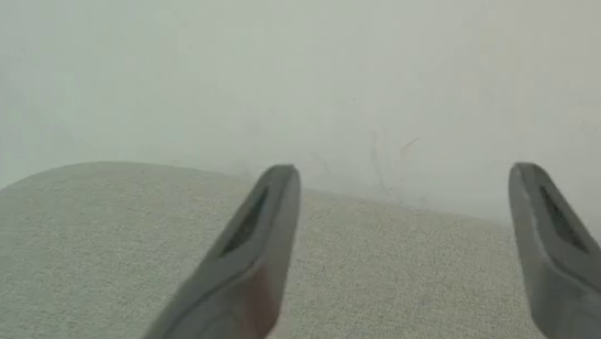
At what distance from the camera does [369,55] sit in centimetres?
52.6

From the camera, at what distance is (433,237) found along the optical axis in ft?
1.305

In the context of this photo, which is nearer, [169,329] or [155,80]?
[169,329]

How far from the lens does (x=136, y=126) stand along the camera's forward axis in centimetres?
67.1

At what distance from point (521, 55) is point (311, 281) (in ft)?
0.927

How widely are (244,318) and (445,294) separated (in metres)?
0.276

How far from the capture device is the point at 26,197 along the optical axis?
48.8 centimetres

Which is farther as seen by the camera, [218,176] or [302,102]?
[302,102]

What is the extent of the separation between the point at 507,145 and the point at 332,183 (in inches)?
7.74

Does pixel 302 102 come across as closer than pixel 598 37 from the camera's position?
No

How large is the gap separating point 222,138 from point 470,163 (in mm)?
275

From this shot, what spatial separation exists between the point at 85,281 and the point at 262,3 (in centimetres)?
29.9

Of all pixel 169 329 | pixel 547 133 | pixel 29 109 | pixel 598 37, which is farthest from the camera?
pixel 29 109

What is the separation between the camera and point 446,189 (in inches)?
22.18

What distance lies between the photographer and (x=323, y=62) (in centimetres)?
54.8

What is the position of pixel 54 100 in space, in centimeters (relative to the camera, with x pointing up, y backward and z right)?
(8.2, -69.7, -28.0)

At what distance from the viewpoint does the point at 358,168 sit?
59.1 centimetres

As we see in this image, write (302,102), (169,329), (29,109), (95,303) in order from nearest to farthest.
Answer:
(169,329) → (95,303) → (302,102) → (29,109)

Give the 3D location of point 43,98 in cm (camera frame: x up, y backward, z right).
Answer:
(8.5, -70.1, -29.4)

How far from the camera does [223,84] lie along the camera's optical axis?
60.3cm

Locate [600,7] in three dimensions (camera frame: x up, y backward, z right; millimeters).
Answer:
(139, -421, 257)

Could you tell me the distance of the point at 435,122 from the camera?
21.00 inches

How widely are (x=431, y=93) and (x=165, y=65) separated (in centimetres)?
28.8
